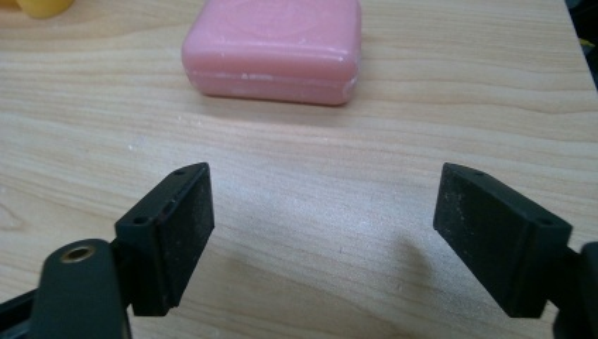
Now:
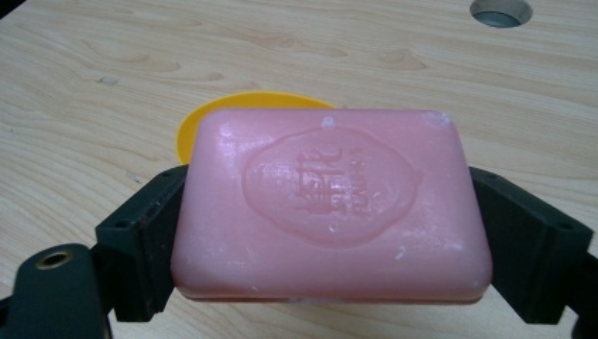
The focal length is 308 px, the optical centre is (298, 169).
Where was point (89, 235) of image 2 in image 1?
out of view
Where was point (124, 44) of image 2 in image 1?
out of view
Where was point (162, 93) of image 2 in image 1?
out of view
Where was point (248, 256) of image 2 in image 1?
moved
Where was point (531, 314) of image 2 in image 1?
on the gripper
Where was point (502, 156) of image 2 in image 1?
out of view
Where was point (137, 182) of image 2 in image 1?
out of view
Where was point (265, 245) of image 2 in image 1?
moved
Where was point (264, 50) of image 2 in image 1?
out of view
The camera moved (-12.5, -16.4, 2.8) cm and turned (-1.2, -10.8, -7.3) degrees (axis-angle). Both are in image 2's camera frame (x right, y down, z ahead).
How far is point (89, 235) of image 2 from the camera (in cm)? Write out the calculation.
Same point in image 1: out of view, so can't triangulate
Depth by eye ≈ 21.2 cm
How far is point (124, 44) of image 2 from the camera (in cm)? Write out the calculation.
Same point in image 1: out of view, so can't triangulate
Depth by eye ≈ 31.9 cm
